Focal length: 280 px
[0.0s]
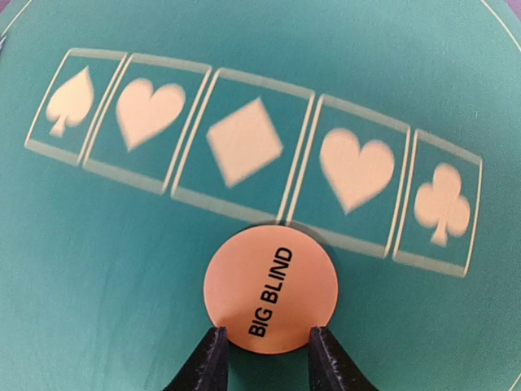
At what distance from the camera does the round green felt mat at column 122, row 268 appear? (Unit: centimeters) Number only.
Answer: 9.7
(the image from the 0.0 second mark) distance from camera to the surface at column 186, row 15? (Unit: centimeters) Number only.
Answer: 11.4
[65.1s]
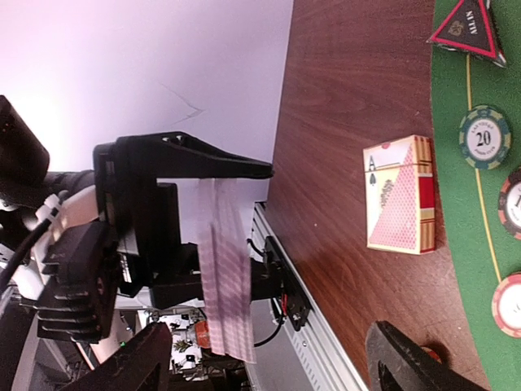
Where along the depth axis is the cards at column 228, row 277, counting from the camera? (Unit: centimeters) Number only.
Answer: 9.3
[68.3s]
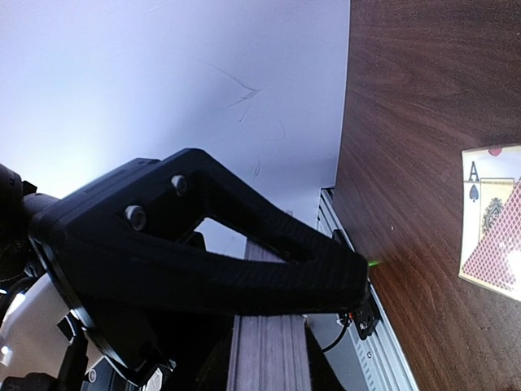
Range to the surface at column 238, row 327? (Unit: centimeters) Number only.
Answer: 6.7
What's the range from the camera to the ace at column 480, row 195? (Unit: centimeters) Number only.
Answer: 14.2
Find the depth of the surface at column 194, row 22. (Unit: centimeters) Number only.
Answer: 38.9
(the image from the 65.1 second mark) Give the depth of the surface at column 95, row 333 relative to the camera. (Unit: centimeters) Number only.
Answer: 7.8
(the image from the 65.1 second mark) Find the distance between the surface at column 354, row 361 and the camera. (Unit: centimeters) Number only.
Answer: 27.6
